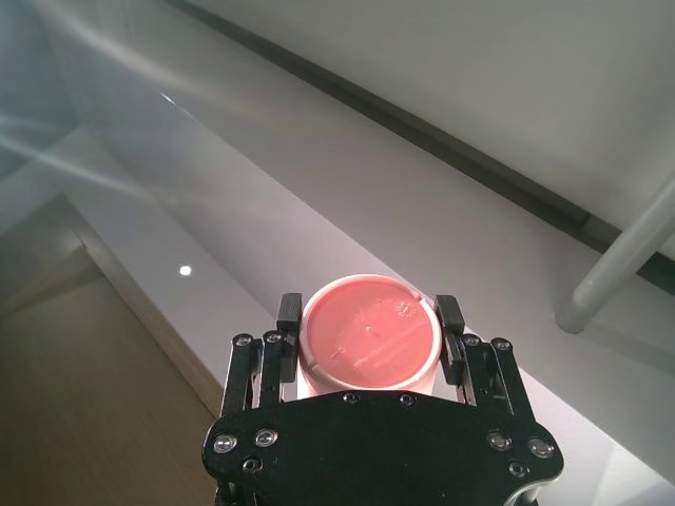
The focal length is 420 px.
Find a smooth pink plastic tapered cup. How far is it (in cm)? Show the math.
Pixel: (371, 329)
Edge pixels: (300, 337), (440, 333)
Apparent span = sqrt((440 - 300)^2 + (337 - 333)^2) = 140 px
Actual span ≈ 5.2 cm
Depth = focal length * actual span / apparent span = 420 * 5.2 / 140 = 15.6 cm
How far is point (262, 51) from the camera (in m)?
1.335
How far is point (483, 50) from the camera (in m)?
0.796
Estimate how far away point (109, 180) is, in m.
1.651
